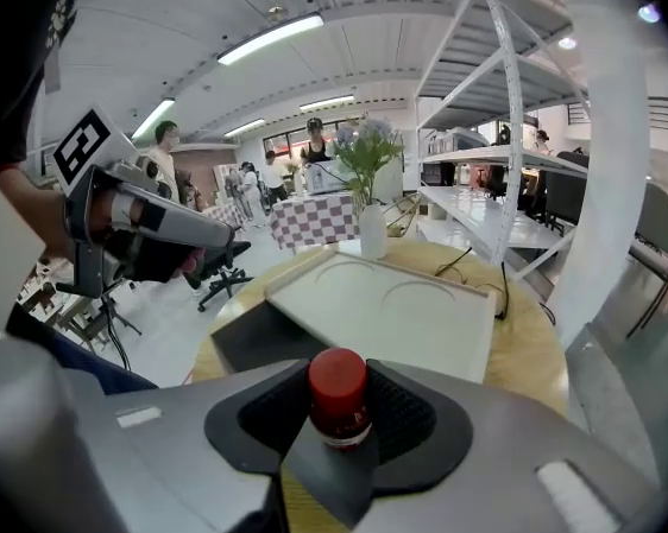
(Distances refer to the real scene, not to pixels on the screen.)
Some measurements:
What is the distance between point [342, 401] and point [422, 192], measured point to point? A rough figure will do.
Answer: 245 centimetres
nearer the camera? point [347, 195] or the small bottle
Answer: the small bottle
